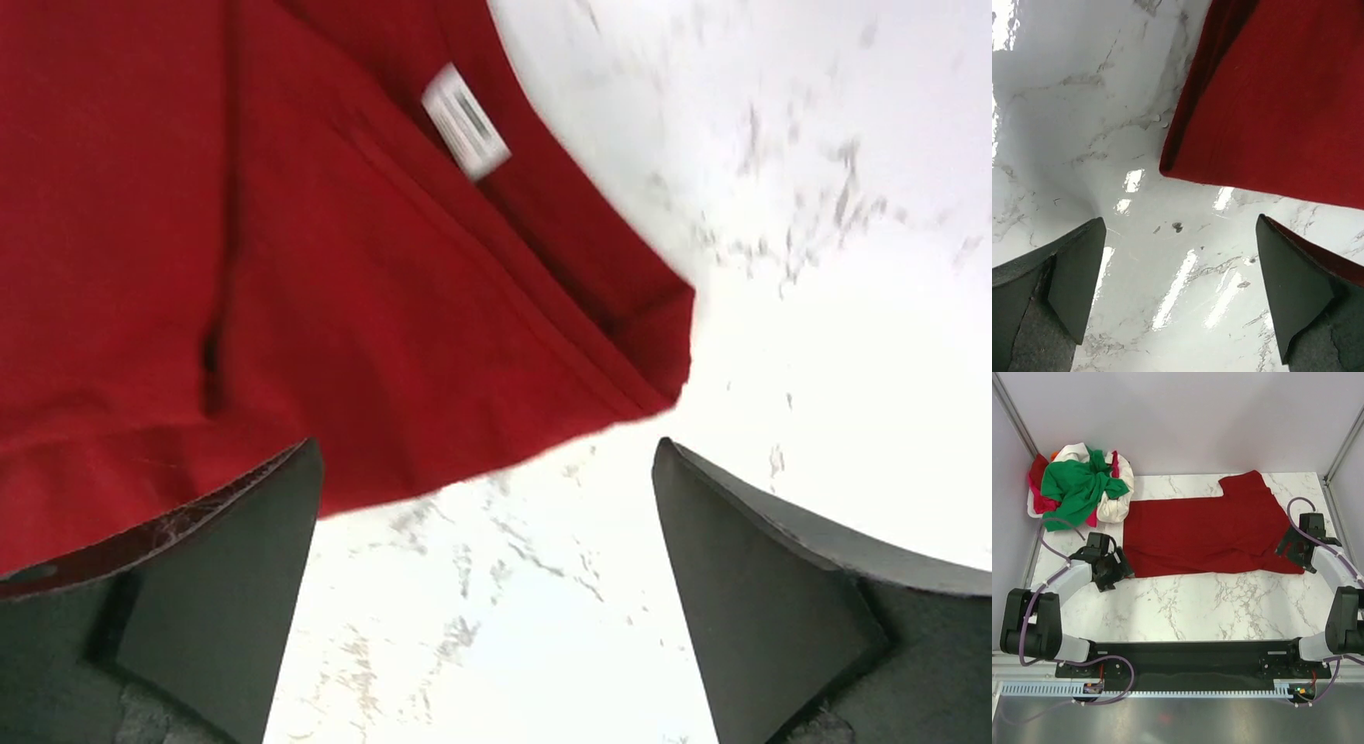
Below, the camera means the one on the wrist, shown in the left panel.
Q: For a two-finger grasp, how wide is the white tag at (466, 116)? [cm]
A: 1.4 centimeters
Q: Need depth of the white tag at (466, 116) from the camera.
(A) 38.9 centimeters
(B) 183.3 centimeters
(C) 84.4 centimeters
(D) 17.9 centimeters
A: D
